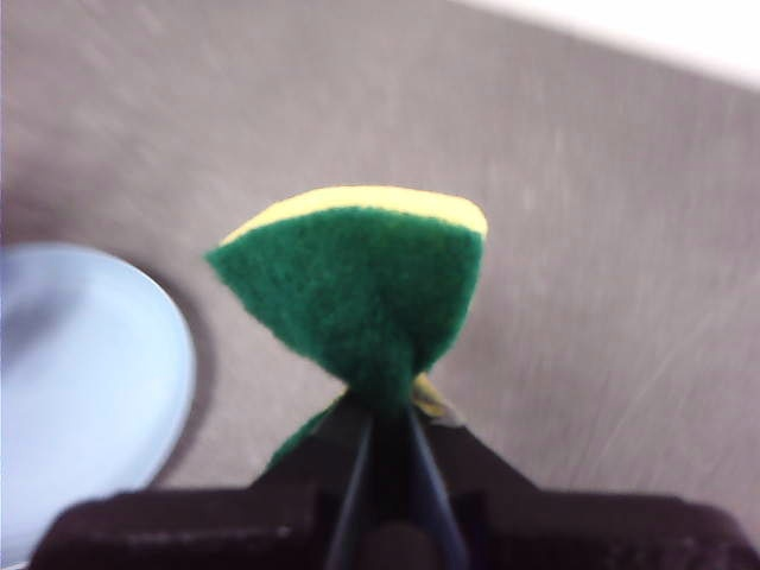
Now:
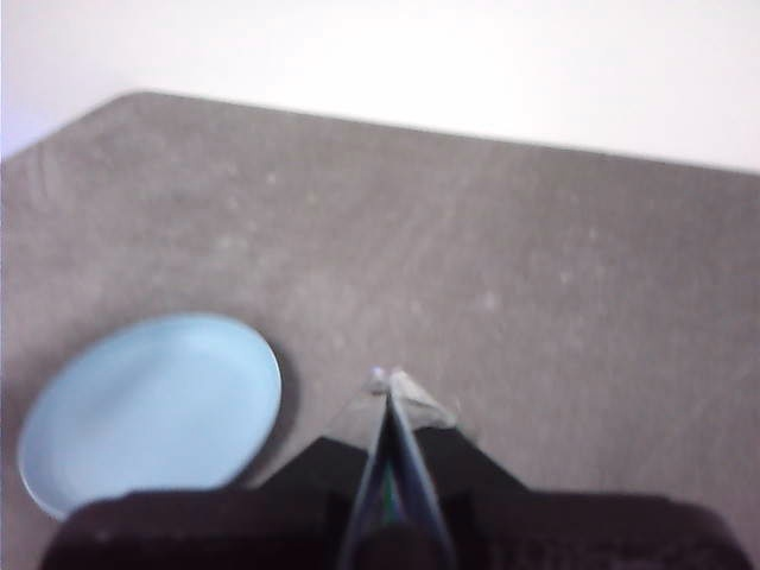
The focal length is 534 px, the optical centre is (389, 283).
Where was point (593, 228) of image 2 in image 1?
[559, 135]
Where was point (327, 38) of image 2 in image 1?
out of view
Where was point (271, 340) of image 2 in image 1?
[172, 274]
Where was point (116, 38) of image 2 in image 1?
out of view
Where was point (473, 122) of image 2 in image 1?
out of view
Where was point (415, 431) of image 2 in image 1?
on the gripper
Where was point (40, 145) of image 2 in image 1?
out of view
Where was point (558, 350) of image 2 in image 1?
[521, 294]
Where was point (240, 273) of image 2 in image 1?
[120, 173]
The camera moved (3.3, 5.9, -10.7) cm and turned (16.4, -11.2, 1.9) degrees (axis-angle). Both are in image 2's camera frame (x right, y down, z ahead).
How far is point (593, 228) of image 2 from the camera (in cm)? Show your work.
Same point in image 1: (559, 135)
Lens distortion: small
With the camera's turn undone = (559, 135) rotated by (-16.4, 11.2, -1.9) degrees = (671, 279)
Disparity in x = 671 - 593 = 78 px
Pixels from centre = 671 - 389 = 282 px
Depth = (focal length · move right - pixels from centre · move ahead) / disparity = (534 · 3.3 - 282 · (-10.7)) / 78 = (1762.2 - (-3017.4)) / 78 = 4779.6 / 78 = 61.3 cm
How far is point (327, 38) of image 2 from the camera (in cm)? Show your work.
Same point in image 1: out of view, so can't triangulate
Depth by eye ≈ 78.8 cm
